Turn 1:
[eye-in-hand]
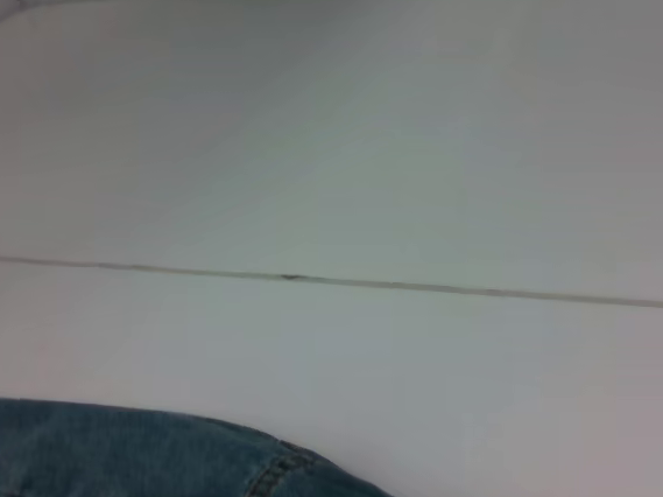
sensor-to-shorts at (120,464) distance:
29.8 cm
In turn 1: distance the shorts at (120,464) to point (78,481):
2.4 cm
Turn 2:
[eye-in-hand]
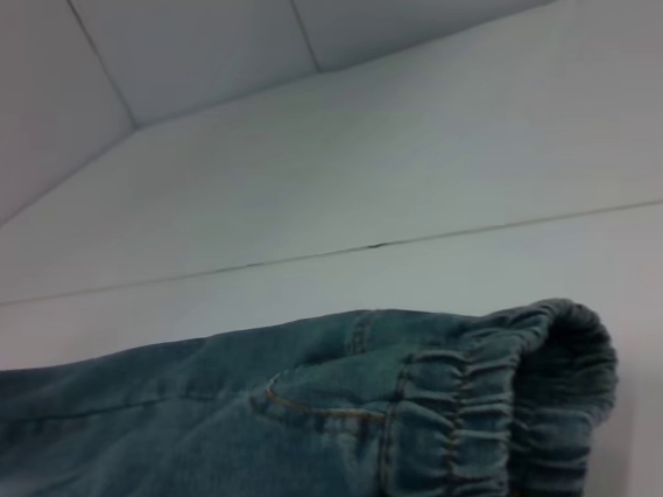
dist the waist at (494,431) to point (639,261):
18.7 cm
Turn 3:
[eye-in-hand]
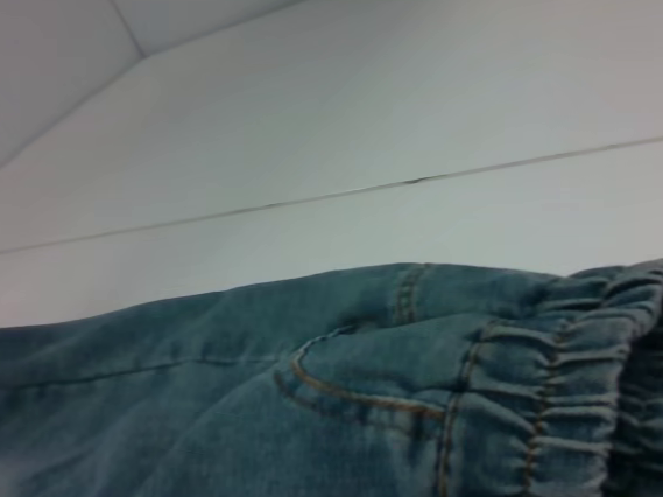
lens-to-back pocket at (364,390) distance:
22.5 cm
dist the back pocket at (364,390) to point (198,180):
42.6 cm
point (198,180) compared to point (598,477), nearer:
point (598,477)
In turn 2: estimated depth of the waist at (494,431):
23.1 cm
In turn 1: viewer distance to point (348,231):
44.8 cm
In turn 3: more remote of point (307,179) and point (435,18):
point (435,18)
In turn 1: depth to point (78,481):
30.6 cm
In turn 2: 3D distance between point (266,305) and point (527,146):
24.4 cm
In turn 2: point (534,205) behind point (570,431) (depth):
23.7 cm
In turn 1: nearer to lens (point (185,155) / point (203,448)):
point (203,448)
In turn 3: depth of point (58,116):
104.6 cm
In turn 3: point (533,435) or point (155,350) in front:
point (533,435)
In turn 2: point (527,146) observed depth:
56.4 cm
